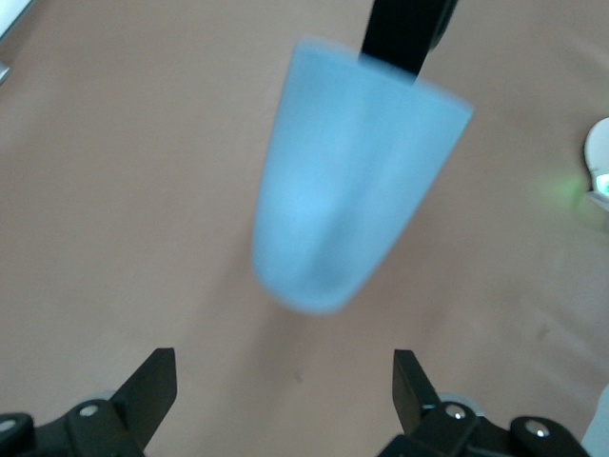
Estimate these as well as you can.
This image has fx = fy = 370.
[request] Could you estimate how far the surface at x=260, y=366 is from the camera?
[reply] Depth: 0.596 metres.
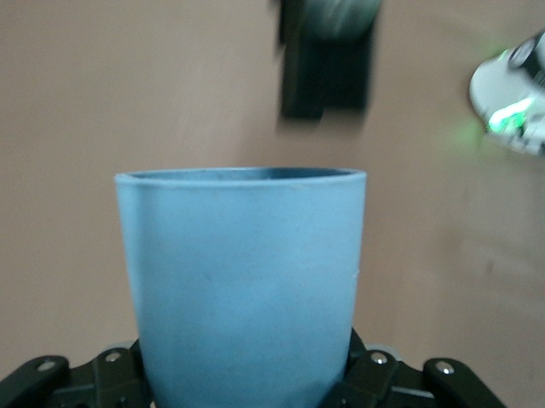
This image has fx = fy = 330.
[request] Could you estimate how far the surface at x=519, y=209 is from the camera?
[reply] Depth: 0.684 metres.
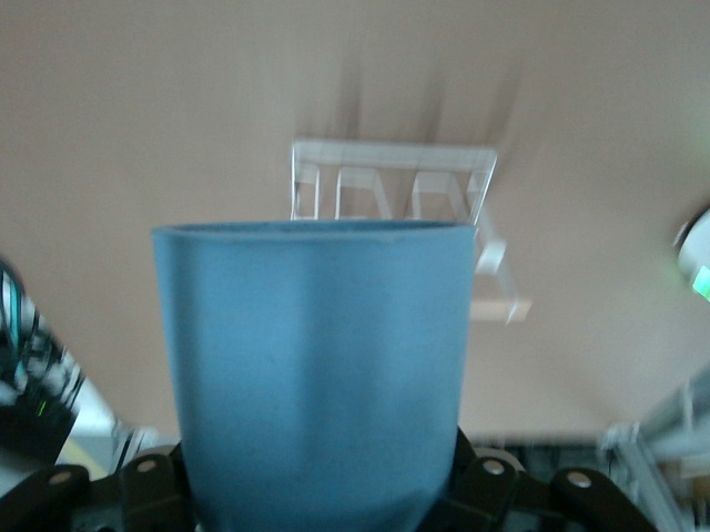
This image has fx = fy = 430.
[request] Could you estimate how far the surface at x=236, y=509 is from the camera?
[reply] Depth: 0.095 metres.
